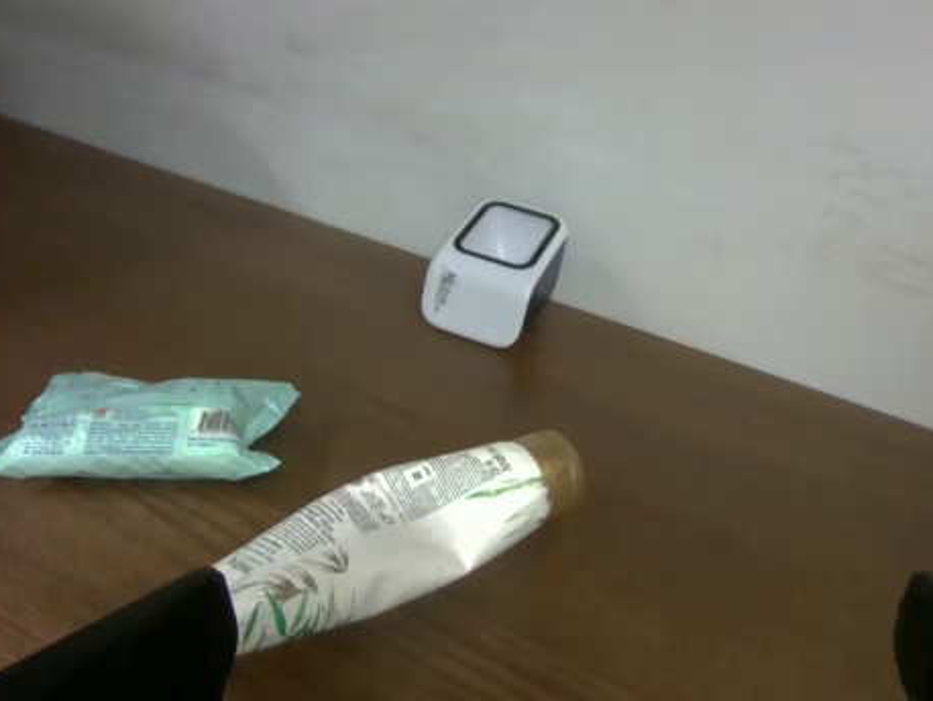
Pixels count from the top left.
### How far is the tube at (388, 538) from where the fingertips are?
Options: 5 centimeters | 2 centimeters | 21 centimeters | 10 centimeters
21 centimeters

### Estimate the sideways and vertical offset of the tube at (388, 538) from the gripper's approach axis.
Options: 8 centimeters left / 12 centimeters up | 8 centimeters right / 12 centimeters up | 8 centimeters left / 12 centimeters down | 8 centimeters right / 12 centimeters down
8 centimeters left / 12 centimeters down

